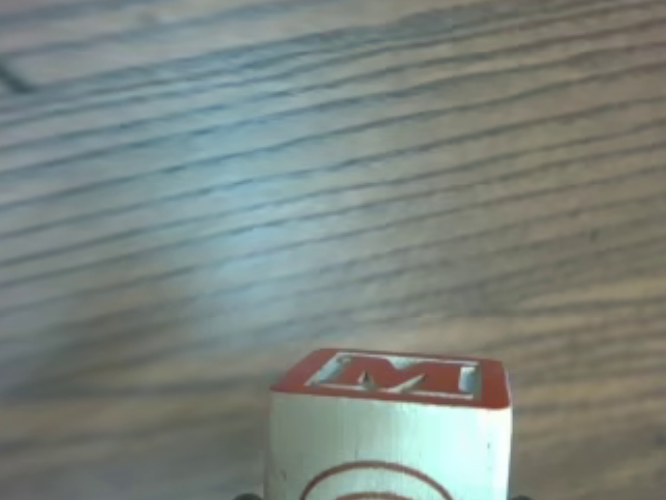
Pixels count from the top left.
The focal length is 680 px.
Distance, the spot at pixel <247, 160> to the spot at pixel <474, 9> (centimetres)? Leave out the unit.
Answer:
9.7
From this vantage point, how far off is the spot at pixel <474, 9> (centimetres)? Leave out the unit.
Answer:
23.5
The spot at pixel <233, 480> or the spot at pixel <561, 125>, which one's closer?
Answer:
spot at pixel <233, 480>
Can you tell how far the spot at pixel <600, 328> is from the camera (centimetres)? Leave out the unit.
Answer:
24.0
